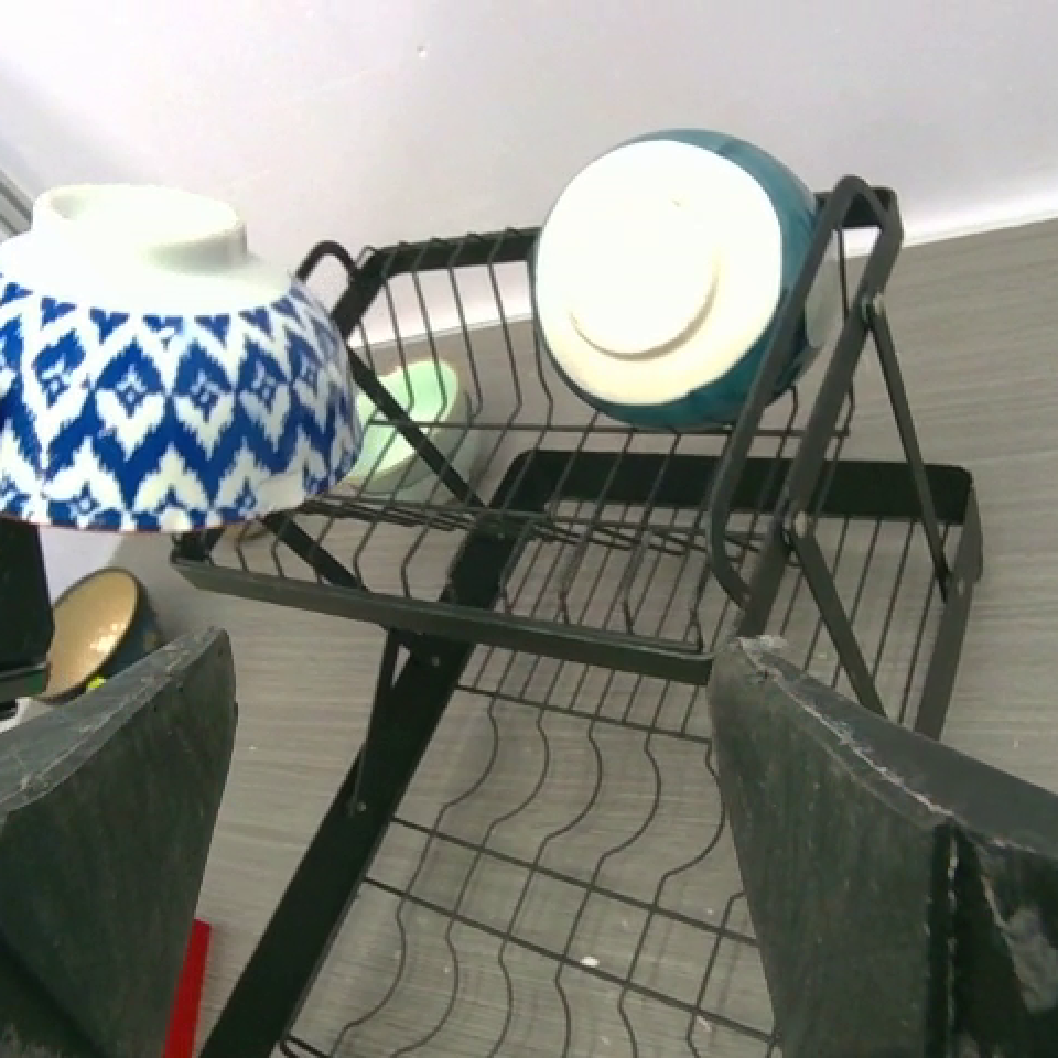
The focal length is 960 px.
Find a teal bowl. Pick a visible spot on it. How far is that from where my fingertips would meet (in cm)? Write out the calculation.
Where the fingertips would meet: at (469, 657), depth ≈ 14.9 cm
Teal bowl: at (668, 276), depth ≈ 31.7 cm
Forward = object depth − fingertip depth = 31.7 − 14.9 = 16.8 cm
Right of the fingertips ≈ 6.3 cm
Down from the fingertips ≈ -10.6 cm
Distance = √(forward² + right² + down²) = √(16.8² + 6.3² + (-10.6)²) = 20.8 cm
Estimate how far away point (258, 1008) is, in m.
0.495
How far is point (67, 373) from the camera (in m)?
0.197
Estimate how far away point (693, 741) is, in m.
0.499
